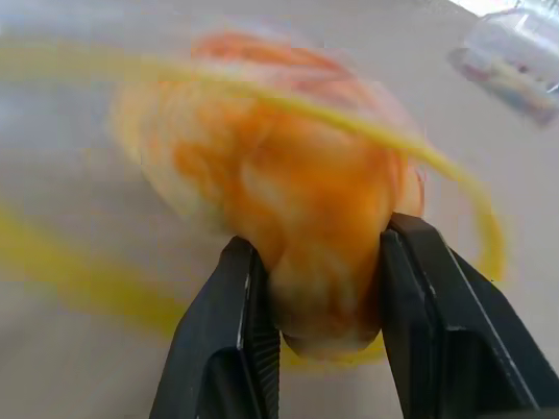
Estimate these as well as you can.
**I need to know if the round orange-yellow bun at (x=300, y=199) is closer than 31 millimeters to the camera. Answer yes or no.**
No.

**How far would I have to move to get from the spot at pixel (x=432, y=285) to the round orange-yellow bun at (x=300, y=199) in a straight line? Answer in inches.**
1.0 inches or so.

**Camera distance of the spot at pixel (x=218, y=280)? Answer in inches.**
About 2.8 inches.

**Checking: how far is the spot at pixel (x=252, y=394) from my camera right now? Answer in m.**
Close to 0.065 meters.

